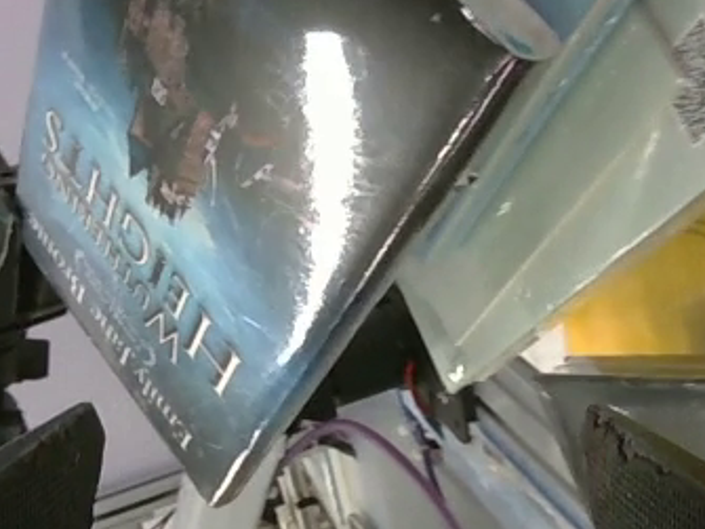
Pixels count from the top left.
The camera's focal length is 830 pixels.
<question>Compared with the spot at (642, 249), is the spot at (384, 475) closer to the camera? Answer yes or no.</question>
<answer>No</answer>
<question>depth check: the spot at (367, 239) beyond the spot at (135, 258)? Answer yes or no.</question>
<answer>No</answer>
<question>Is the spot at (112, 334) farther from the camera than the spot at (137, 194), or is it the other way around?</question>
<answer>My answer is the spot at (112, 334).</answer>
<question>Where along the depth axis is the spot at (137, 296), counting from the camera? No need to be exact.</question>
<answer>Somewhere near 28 cm.</answer>
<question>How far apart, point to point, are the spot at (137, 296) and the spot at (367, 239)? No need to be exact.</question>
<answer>That's roughly 12 cm.</answer>
